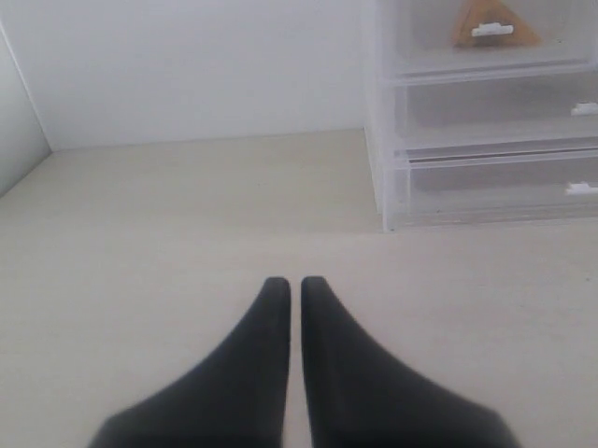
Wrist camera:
range to the sponge seen at 467,32 (meters) ... 0.382
range to the point at 192,107 (meters) ... 0.674
range to the point at 40,341 (meters) ... 0.371
range to the point at 406,251 (meters) ... 0.425
